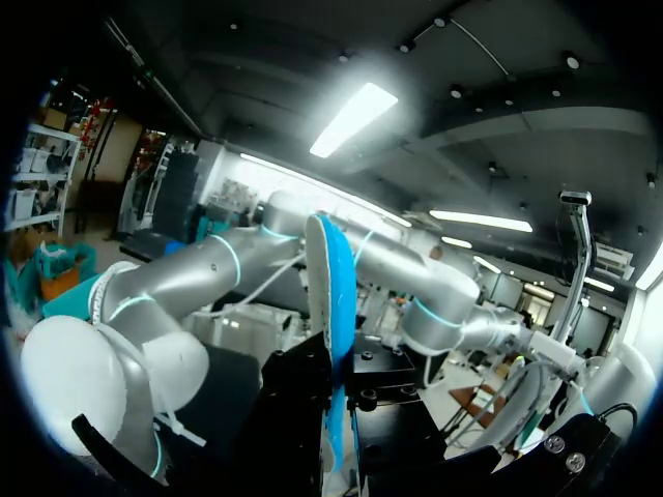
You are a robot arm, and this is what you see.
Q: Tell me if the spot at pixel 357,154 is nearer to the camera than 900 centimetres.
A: Yep
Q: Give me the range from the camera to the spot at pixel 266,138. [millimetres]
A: Its depth is about 5153 millimetres.
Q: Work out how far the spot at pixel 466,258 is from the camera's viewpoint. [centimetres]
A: The spot at pixel 466,258 sits about 667.6 centimetres away.
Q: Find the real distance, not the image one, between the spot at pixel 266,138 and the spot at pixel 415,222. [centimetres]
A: The distance is about 523.9 centimetres.
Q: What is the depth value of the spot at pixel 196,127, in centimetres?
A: 384.3 centimetres or so.
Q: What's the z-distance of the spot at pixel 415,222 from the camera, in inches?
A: That's 268.2 inches.
